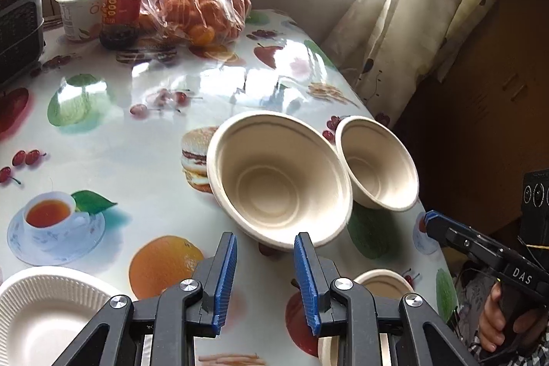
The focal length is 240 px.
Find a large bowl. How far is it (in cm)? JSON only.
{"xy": [280, 183], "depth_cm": 23.9}
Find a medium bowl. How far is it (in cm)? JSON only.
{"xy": [378, 163], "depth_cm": 30.0}
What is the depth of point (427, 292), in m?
0.24
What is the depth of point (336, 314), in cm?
6.5
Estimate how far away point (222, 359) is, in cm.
14.3
